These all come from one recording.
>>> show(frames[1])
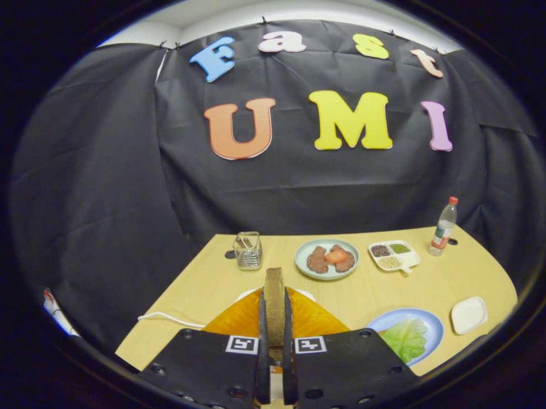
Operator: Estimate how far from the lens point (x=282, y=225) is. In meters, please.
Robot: 0.820 meters.
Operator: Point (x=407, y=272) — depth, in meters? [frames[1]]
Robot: 0.395 meters.
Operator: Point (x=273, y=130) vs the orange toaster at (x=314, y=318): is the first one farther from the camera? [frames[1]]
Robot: Yes.
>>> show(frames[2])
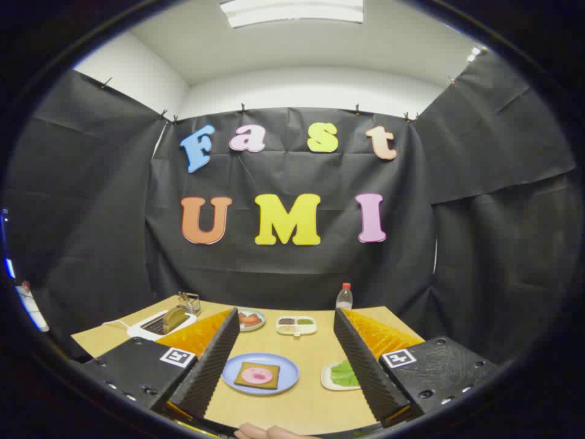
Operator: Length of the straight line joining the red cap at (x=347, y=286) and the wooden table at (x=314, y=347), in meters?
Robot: 0.287 meters.
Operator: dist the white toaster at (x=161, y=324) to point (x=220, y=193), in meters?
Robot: 0.873 meters.
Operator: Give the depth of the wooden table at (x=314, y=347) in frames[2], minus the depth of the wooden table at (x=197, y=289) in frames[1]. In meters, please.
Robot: 0.073 meters.
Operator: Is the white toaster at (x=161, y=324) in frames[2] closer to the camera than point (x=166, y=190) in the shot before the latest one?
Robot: Yes.
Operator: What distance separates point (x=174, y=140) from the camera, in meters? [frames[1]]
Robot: 0.728 meters.
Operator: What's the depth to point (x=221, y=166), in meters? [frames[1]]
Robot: 0.771 meters.
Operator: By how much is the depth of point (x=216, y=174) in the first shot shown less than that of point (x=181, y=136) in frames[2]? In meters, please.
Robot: 0.334 meters.
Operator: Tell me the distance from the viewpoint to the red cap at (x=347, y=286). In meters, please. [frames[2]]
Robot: 0.660 meters.
